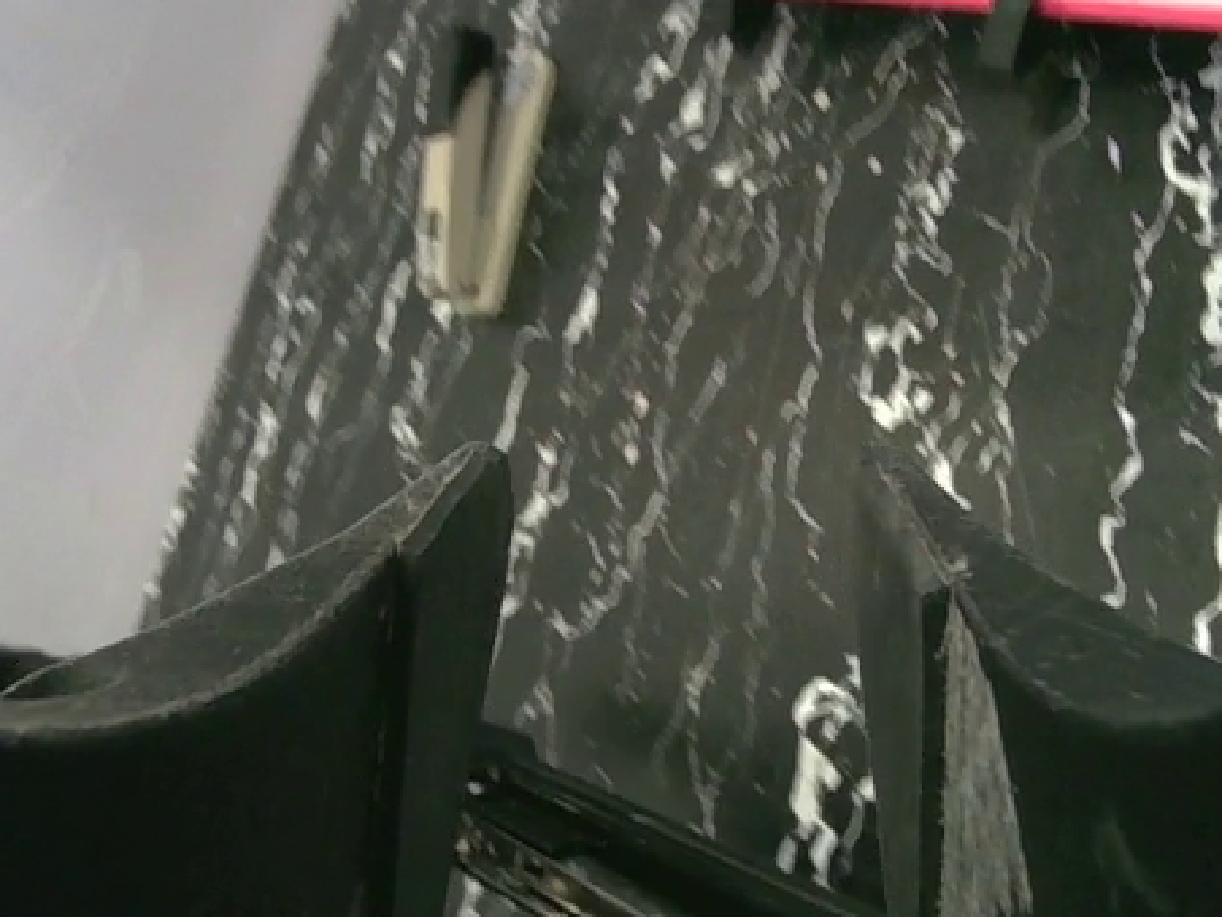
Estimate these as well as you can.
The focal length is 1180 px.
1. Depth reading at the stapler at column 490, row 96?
around 24.5 inches
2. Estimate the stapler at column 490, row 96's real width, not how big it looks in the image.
around 2.2 inches
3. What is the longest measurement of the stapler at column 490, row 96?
around 5.5 inches
